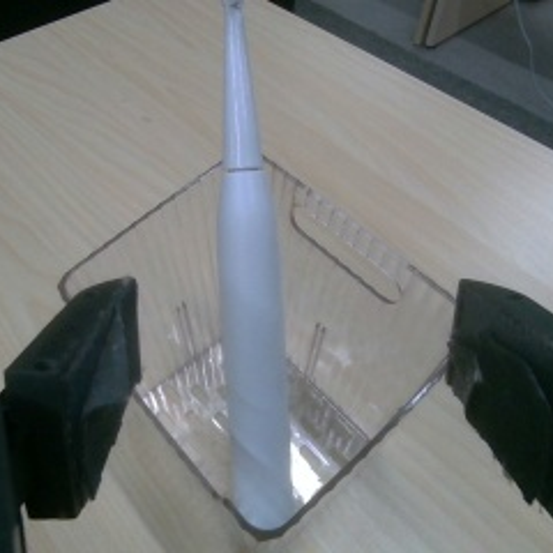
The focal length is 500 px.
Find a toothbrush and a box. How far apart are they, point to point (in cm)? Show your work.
Toothbrush: at (250, 335), depth ≈ 18.4 cm
Box: at (360, 247), depth ≈ 17.5 cm
Gap in the image plane ≈ 5.0 cm
Depth gap = 18.4 - 17.5 = 0.9 cm
Distance = √(gap in the image plane² + depth gap²) = √(5.0² + 0.9²) = 5.1 cm
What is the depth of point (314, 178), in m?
0.354
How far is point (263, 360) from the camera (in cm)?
18.6
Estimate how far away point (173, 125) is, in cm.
38.9
